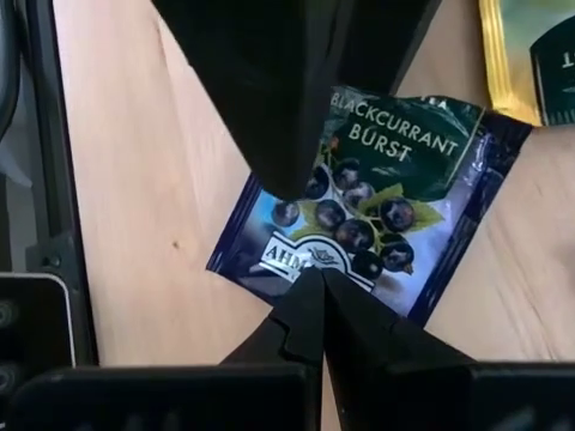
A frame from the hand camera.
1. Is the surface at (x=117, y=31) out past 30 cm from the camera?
No.
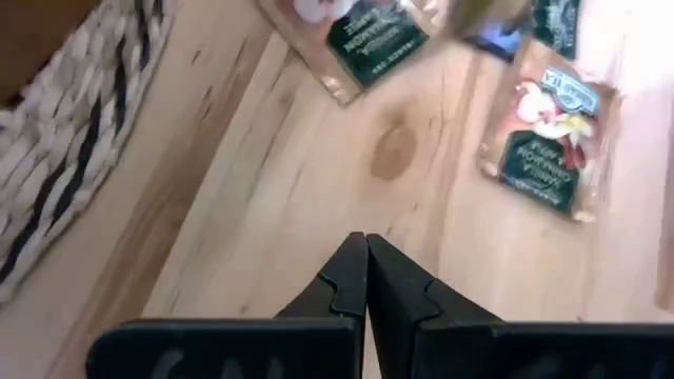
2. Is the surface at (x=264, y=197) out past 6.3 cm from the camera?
Yes.
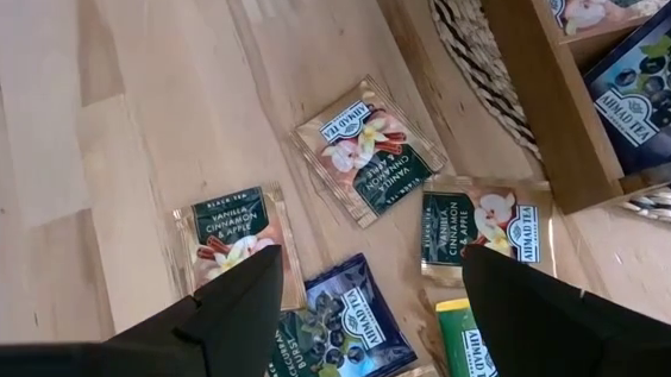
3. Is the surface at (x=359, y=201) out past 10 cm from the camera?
Yes.
